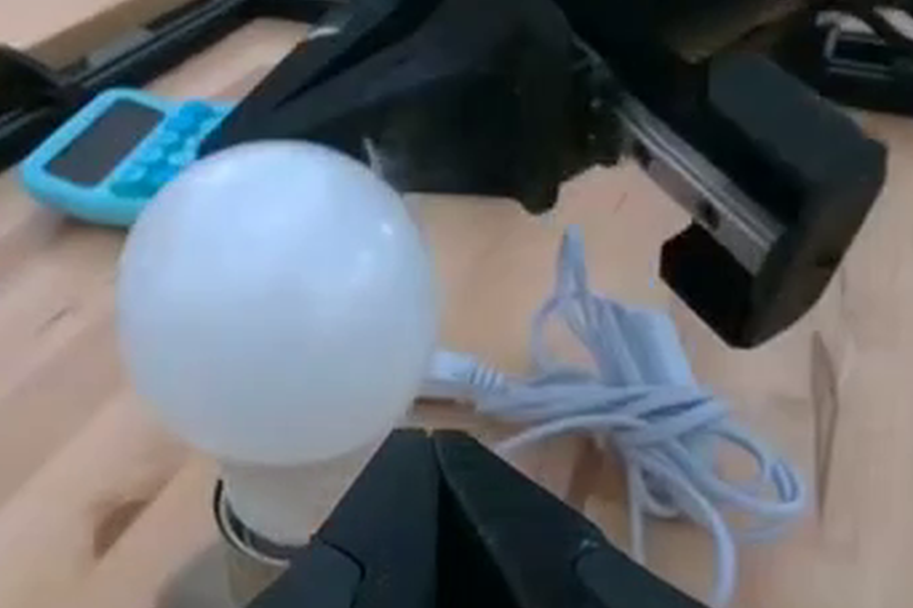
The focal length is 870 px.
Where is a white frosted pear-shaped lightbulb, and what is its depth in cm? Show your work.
Pixel: (276, 268)
Opposite edges: (179, 435), (377, 178)
Apparent span = √((377 − 179)² + (435 − 178)²) = 324 px
Physical span ≈ 5.7 cm
Distance = focal length × physical span / apparent span = 870 × 5.7 / 324 = 15.3 cm
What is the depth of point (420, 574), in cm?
6.9
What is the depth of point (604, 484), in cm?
28.6
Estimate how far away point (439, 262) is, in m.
0.393
